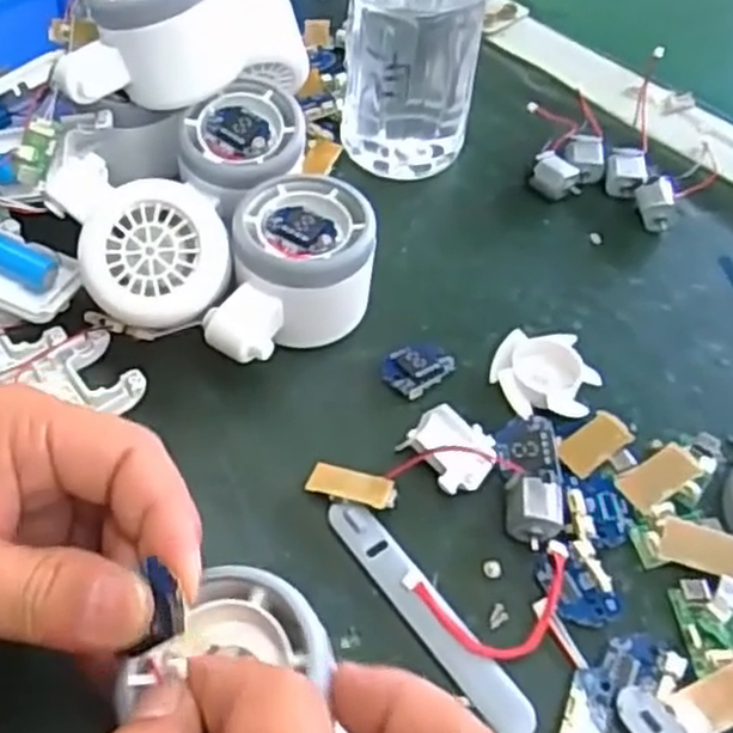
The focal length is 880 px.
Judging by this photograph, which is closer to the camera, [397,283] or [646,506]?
[646,506]

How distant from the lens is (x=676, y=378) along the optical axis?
0.387m

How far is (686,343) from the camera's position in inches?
15.73

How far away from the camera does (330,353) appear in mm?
379

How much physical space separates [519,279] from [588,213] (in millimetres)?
59

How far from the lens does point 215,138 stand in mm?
383

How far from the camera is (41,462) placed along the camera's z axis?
24.1cm

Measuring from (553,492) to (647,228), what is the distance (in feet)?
0.554

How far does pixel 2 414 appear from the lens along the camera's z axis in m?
0.241

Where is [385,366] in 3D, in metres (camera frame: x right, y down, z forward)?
(0.007, -0.001, 0.376)

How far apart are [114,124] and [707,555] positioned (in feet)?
0.987

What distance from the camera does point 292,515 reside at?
334 millimetres

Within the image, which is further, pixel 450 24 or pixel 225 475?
pixel 450 24

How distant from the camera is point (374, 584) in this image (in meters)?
0.319

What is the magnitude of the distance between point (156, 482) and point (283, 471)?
0.335ft

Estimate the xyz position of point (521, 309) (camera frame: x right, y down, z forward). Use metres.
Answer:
(0.069, -0.027, 0.405)

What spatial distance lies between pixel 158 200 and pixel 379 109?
161mm

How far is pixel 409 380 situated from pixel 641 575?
110 mm

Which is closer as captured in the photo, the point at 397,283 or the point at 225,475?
the point at 225,475

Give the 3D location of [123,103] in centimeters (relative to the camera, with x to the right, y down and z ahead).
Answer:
(-11.3, -12.2, 38.8)

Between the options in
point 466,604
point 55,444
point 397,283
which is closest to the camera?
point 55,444

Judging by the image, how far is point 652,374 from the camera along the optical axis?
0.386m

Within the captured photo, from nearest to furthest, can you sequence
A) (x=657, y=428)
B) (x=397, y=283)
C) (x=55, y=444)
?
1. (x=55, y=444)
2. (x=657, y=428)
3. (x=397, y=283)
